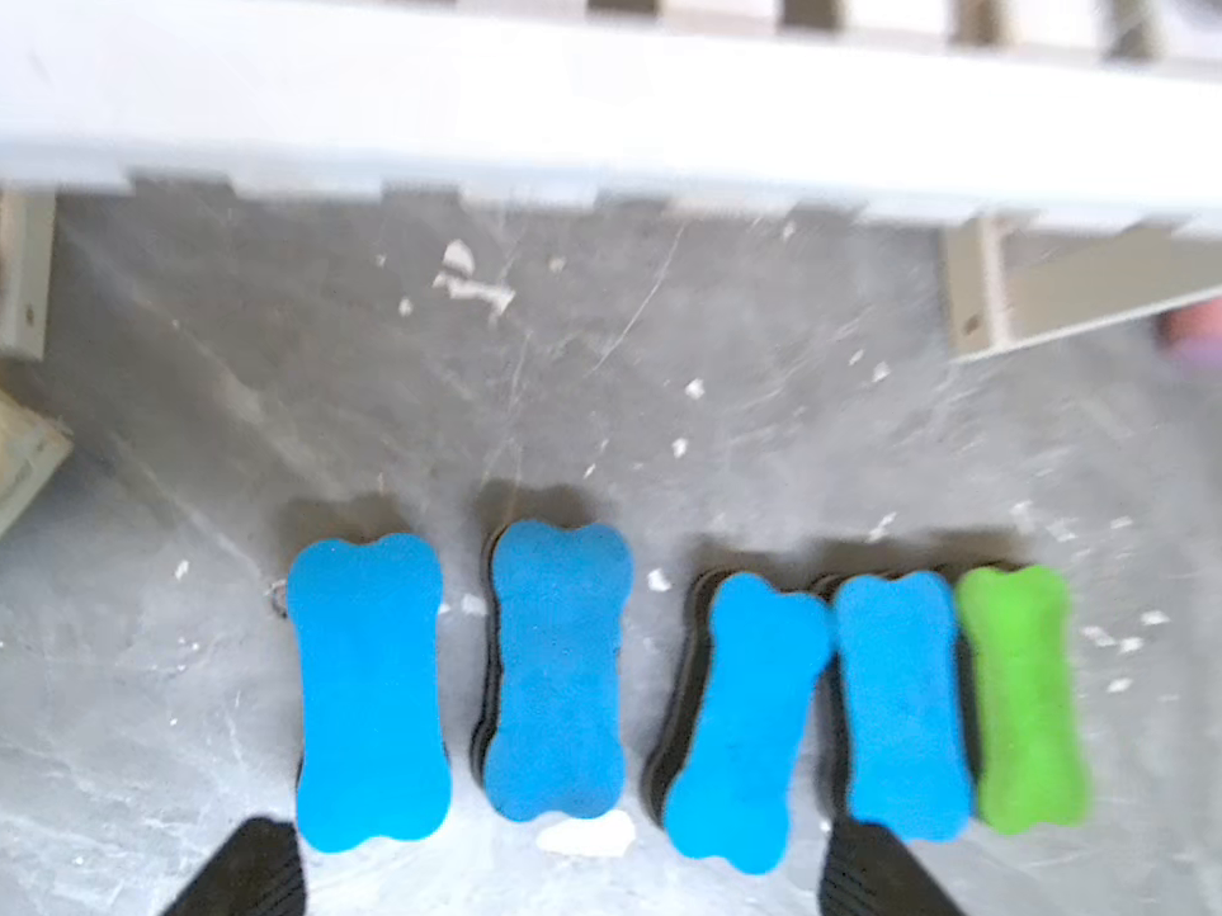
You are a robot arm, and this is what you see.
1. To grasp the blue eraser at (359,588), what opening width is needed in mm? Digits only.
33
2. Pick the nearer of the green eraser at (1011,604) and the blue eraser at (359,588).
blue eraser
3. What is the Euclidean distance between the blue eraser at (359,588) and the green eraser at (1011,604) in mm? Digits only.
191
